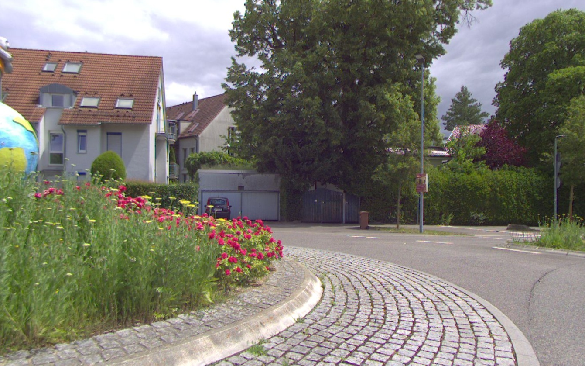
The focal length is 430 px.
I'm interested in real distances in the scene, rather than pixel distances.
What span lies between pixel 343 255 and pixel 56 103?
89.8 feet

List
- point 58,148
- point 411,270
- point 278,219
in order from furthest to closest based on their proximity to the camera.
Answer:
1. point 58,148
2. point 278,219
3. point 411,270

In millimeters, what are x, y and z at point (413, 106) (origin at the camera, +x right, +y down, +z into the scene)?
(7656, -4611, 27385)

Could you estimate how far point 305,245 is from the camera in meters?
13.1

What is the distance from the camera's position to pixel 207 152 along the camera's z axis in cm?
3993

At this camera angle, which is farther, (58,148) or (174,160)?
(174,160)

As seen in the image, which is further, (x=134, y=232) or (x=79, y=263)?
(x=79, y=263)

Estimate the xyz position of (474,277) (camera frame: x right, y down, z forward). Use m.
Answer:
(3.50, 1.74, 8.28)

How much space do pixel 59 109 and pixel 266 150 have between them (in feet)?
48.1

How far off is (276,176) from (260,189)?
60.1 inches

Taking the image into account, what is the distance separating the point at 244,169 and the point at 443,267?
75.3ft

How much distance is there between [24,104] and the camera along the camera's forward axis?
28.2 m

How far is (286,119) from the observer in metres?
25.7

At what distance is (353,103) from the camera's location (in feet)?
94.3

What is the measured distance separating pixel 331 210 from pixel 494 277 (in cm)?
1895

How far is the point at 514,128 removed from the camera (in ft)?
112

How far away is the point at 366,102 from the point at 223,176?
11.6 metres

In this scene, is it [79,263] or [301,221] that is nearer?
[79,263]

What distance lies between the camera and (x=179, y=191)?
82.4 ft

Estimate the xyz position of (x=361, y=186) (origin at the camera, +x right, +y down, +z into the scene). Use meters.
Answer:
(4.25, 0.21, 26.54)

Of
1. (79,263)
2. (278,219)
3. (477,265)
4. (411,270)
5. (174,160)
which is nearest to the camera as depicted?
(79,263)

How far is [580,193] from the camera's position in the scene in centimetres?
2991

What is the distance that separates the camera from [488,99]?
123ft
